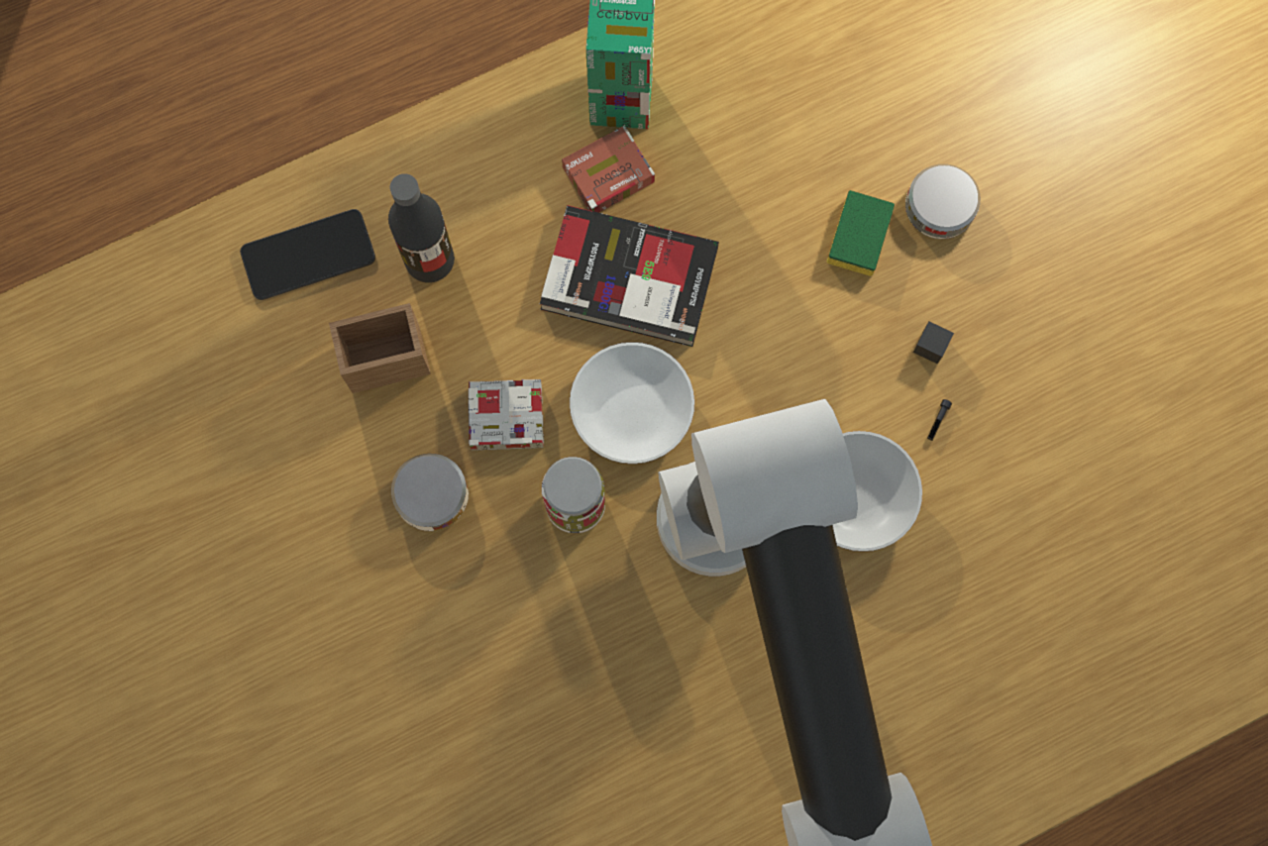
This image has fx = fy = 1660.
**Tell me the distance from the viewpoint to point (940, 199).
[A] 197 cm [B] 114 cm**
[A] 197 cm

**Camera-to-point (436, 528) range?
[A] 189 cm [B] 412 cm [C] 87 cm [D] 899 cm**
[A] 189 cm

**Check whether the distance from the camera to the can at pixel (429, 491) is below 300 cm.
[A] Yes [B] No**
[A] Yes

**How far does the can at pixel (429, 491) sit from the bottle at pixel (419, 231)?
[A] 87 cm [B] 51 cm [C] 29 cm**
[C] 29 cm

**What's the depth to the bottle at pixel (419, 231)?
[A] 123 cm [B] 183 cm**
[B] 183 cm

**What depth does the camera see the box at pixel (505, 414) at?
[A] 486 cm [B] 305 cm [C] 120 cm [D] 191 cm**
[D] 191 cm

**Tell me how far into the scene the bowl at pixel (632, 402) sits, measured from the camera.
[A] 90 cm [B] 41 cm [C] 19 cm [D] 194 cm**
[D] 194 cm

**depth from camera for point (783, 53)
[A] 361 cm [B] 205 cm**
[B] 205 cm

